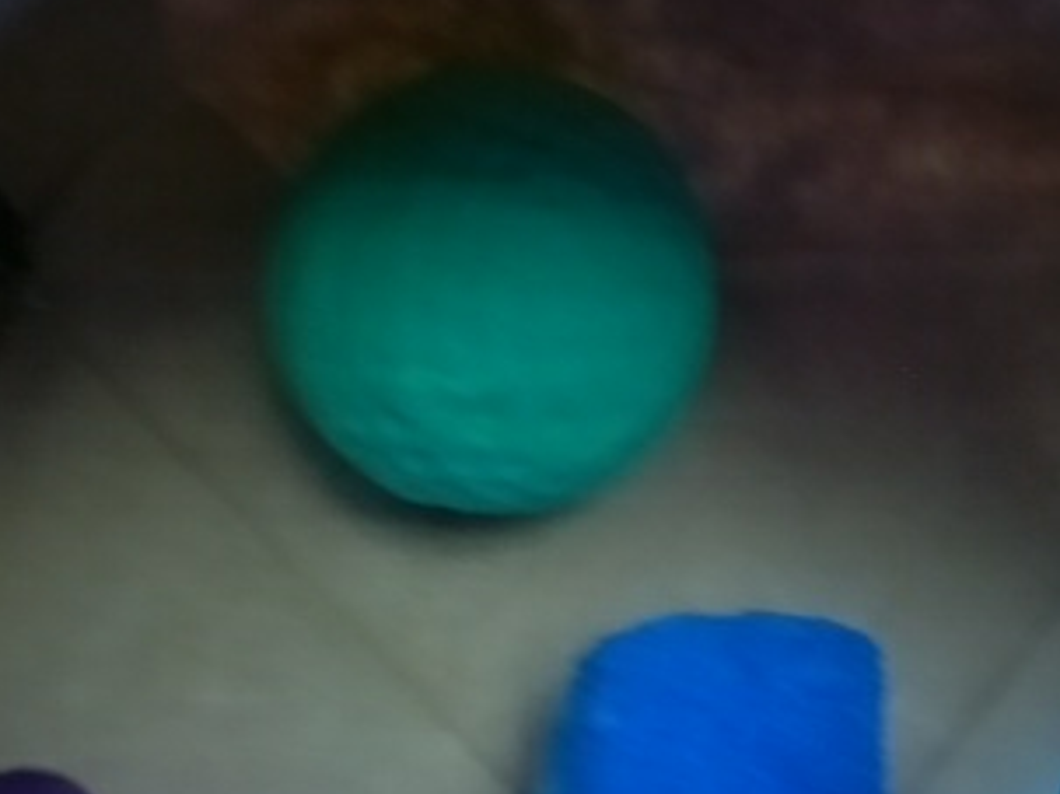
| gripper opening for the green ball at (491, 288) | 1.5 inches |
